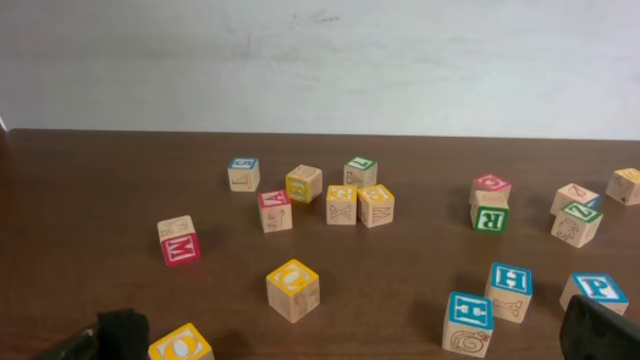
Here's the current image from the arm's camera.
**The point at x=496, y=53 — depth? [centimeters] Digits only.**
54.7

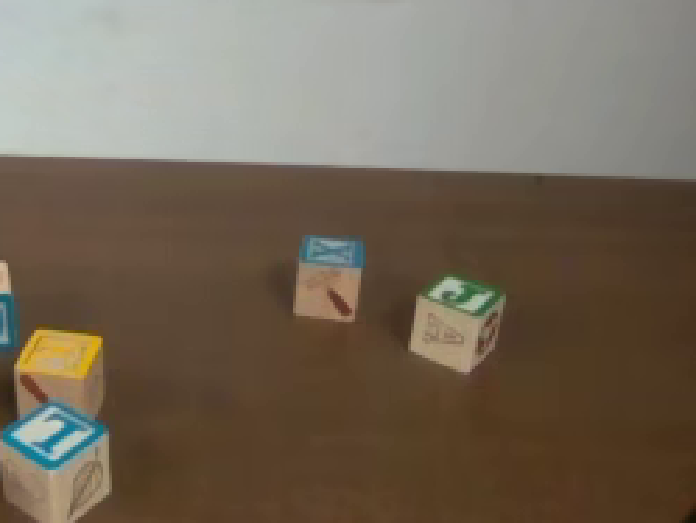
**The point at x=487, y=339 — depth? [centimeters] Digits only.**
44.4

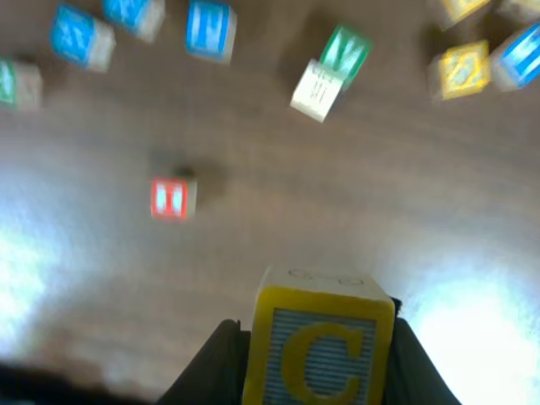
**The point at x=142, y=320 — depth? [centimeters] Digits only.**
39.2

